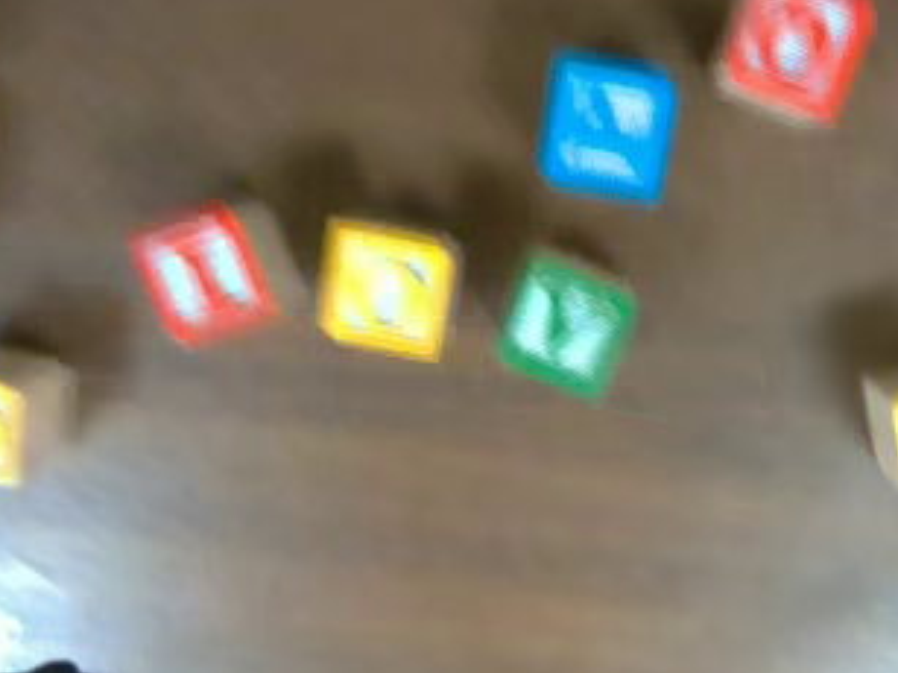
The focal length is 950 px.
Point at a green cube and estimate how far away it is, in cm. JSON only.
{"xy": [577, 305], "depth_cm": 25.8}
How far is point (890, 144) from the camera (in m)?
0.276
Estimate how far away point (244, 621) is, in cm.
31.5
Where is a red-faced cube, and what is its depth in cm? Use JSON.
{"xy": [791, 54], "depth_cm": 24.1}
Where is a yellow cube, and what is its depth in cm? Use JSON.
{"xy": [387, 276], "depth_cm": 25.6}
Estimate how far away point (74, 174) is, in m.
0.279
